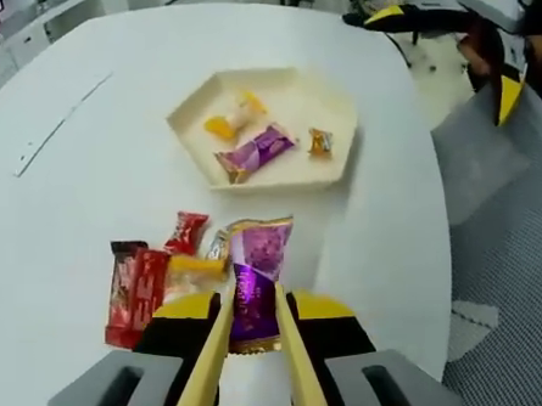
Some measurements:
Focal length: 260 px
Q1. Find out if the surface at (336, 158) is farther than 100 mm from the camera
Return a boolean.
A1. True

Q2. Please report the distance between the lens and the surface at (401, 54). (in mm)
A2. 461 mm.

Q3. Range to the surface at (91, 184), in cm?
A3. 25.1 cm.

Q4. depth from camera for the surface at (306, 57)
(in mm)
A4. 409 mm.

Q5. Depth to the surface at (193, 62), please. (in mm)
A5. 395 mm.

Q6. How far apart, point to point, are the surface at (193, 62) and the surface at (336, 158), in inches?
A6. 12.6 in.

